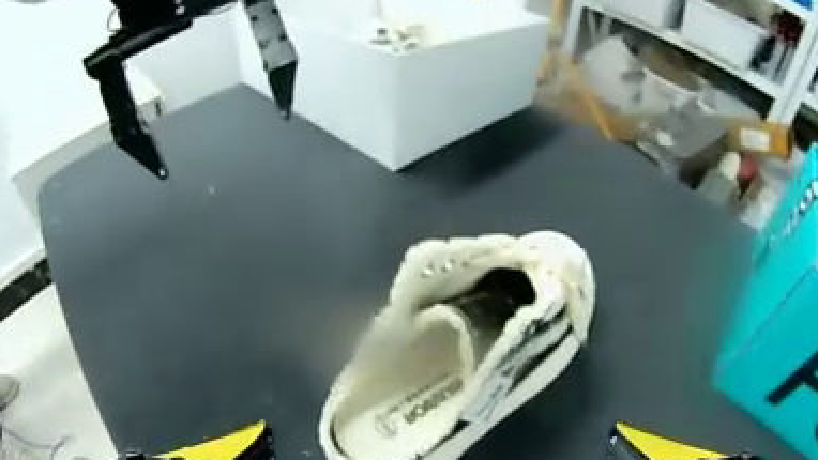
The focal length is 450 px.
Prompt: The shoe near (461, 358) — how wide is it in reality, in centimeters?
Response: That'd be about 11.5 cm.

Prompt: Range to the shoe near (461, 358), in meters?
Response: That's 0.270 m.

